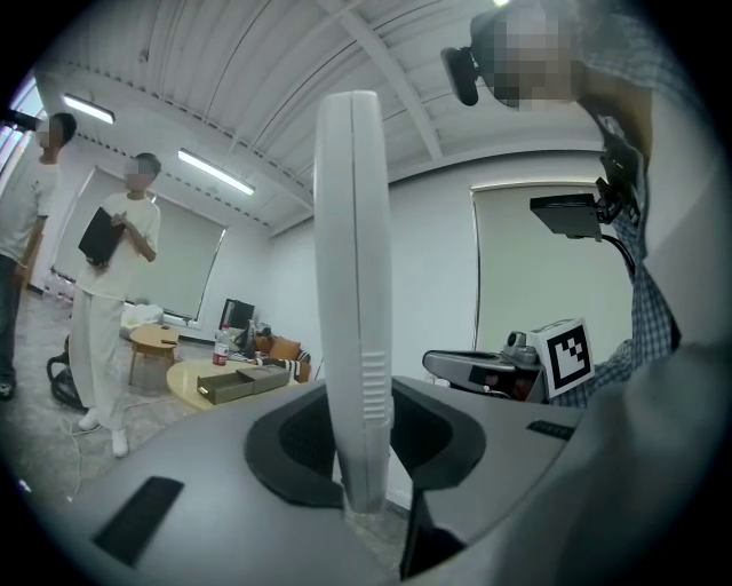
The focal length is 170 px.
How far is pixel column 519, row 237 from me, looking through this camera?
114.2 centimetres.
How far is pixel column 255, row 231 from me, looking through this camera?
362.1 centimetres.
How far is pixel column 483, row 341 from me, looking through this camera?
116.8 centimetres.
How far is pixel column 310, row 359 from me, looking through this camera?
197.6 centimetres.
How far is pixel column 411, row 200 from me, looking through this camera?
180.1 centimetres.
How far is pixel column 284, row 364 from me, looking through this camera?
163.3 centimetres.
